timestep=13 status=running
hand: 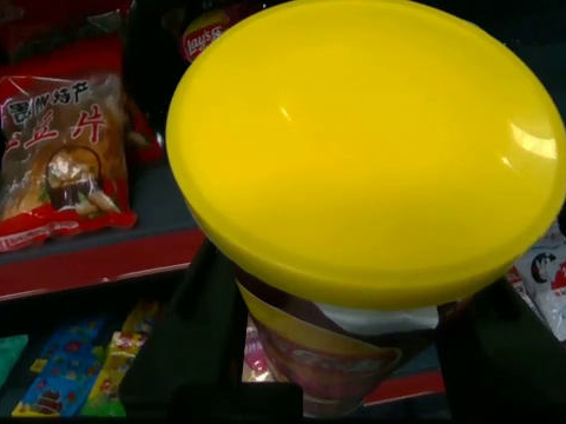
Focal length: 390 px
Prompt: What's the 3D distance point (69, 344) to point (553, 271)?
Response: About 104.4 centimetres

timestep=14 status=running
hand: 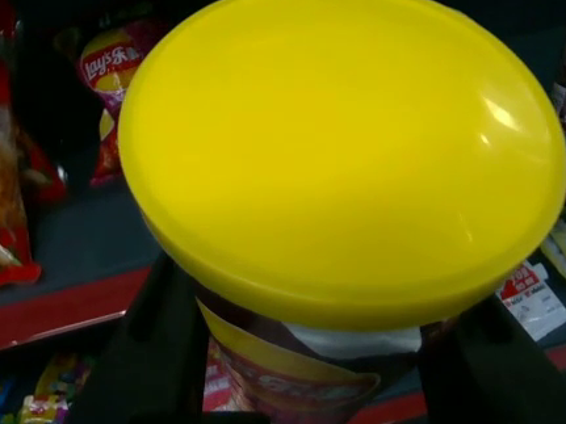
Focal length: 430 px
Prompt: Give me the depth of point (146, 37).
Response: About 52.2 centimetres

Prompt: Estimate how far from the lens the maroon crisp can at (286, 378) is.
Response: About 9.1 centimetres

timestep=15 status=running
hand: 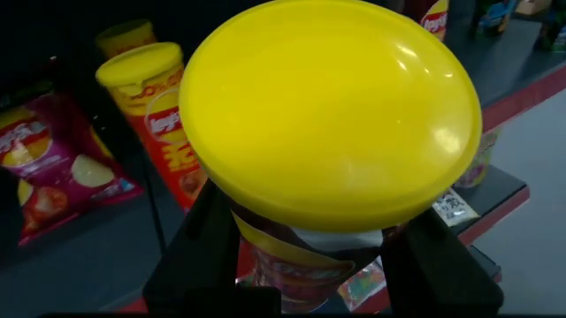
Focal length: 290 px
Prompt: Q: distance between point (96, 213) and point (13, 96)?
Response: About 20.1 centimetres

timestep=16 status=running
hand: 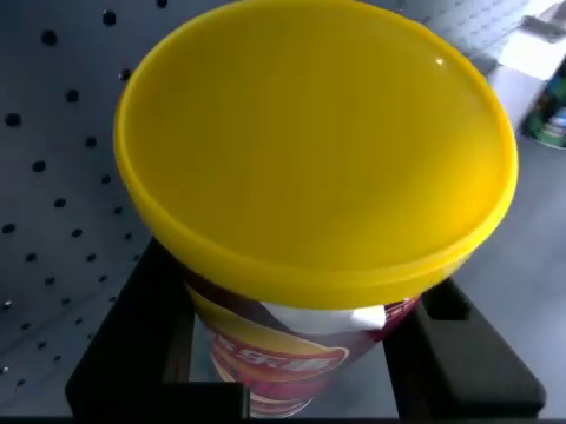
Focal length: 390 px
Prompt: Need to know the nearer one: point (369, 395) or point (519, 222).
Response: Point (369, 395)

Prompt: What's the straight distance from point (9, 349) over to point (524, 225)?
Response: About 43.7 centimetres

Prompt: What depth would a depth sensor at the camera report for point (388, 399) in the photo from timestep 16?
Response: About 26.6 centimetres

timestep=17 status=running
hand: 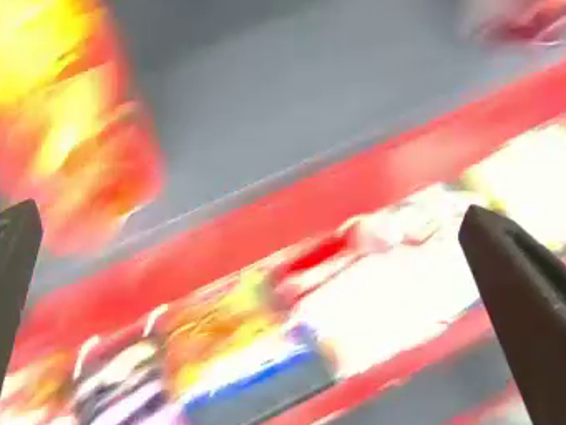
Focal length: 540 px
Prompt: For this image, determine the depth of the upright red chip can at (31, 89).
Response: About 21.7 centimetres

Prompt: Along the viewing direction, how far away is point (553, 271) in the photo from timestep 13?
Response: About 70.1 centimetres

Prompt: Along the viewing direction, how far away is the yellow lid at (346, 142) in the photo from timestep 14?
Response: About 7.9 centimetres

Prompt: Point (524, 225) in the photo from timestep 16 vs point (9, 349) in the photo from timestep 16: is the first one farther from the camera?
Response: Yes

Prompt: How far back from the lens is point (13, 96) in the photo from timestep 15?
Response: About 40.0 centimetres

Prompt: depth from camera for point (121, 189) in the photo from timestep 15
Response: About 43.7 centimetres

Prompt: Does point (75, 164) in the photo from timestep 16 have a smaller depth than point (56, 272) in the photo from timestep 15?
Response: Yes

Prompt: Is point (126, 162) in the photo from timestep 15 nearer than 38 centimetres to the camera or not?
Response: No

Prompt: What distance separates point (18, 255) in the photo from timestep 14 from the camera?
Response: About 41.8 centimetres

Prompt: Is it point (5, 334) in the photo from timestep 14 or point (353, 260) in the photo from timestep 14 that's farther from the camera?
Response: Point (5, 334) in the photo from timestep 14

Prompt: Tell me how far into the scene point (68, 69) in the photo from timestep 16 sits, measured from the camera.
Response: About 17.2 centimetres

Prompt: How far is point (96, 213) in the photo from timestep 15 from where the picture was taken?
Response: About 42.2 centimetres

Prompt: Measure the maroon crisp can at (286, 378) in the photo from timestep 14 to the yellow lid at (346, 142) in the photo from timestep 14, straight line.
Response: About 5.2 centimetres

